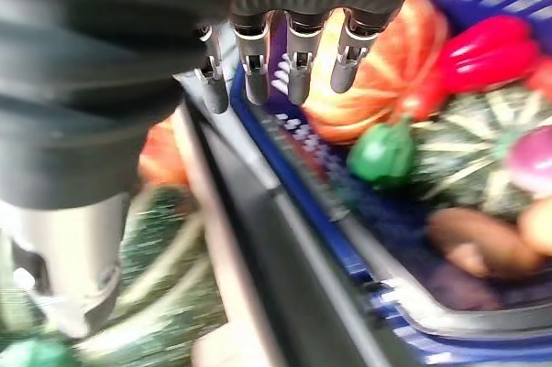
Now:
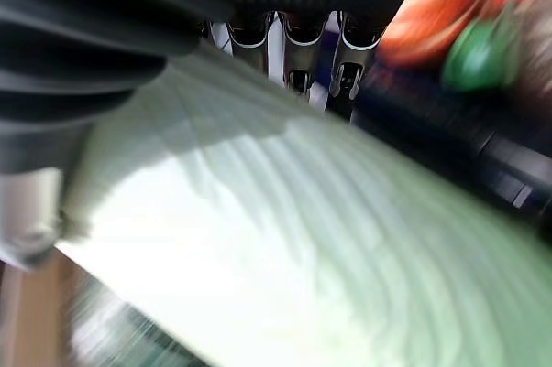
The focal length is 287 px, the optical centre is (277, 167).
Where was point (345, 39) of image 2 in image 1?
on the gripper
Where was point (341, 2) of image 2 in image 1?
on the gripper
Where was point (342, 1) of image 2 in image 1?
on the gripper
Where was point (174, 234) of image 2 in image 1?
out of view
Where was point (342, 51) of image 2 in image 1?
on the gripper
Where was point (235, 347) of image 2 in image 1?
out of view
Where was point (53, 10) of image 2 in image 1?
on the gripper
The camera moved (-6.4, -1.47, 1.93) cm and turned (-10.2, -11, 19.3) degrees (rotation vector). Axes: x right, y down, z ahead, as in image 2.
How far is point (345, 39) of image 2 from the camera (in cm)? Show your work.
Same point in image 1: it moves with the camera, so can't triangulate
Depth by eye ≈ 11.5 cm
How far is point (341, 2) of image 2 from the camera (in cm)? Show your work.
Same point in image 1: it moves with the camera, so can't triangulate
Depth by eye ≈ 7.9 cm
